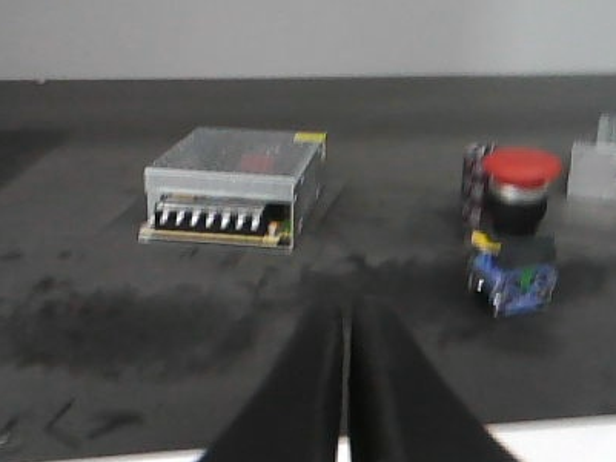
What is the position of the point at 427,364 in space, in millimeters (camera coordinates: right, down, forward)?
(15, 17, 98)

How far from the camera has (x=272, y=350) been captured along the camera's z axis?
358 millimetres

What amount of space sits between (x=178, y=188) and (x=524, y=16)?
66.5cm

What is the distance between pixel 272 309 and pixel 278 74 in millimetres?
619

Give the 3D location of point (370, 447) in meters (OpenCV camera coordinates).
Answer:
(0.008, 0.025, 0.092)

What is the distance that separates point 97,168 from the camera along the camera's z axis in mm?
610

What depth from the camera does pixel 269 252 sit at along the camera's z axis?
45.7 cm

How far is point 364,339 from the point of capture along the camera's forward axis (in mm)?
103

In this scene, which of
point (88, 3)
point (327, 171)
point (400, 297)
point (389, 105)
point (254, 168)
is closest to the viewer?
point (400, 297)

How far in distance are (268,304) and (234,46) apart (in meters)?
0.61

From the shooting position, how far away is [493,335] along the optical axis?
36.8cm

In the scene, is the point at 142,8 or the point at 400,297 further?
the point at 142,8

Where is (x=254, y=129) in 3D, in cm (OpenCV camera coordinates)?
(-5.2, -9.8, 72.5)

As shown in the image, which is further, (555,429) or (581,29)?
(581,29)

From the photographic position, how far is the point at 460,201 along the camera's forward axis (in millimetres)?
537

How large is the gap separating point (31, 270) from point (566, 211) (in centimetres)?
34.5

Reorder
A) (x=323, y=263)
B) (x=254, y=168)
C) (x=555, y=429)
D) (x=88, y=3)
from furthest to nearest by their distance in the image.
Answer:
(x=88, y=3)
(x=254, y=168)
(x=323, y=263)
(x=555, y=429)

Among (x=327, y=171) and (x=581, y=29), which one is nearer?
(x=327, y=171)

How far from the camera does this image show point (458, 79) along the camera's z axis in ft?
3.13

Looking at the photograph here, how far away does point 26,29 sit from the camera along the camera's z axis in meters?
0.91

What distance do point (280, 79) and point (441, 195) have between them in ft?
1.49

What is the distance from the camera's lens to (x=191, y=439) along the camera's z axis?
0.30 metres

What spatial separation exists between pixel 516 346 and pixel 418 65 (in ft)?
2.23
